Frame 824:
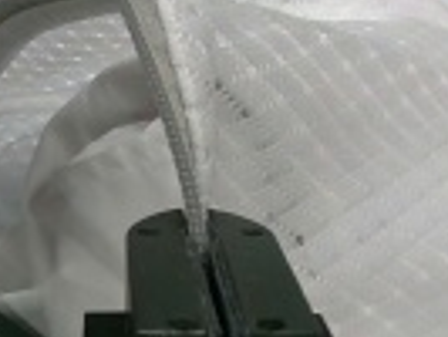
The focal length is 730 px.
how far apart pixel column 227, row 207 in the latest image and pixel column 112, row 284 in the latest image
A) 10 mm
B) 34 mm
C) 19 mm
B)
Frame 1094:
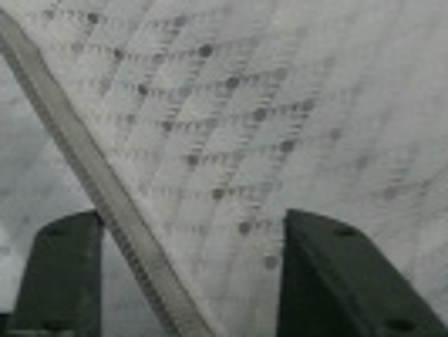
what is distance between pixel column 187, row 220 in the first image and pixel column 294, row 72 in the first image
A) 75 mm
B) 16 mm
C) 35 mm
A)
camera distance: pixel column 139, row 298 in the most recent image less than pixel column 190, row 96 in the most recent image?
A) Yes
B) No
A)
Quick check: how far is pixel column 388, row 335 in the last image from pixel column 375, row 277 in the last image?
11 mm
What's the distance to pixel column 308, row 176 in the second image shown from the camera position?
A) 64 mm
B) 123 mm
B)
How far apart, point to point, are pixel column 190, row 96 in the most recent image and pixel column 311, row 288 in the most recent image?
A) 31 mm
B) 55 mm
B)
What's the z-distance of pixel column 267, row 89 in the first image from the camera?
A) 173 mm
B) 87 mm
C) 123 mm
A)
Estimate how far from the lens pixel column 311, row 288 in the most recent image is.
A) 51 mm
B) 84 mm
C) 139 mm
B)
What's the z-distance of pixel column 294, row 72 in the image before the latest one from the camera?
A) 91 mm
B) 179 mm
B)
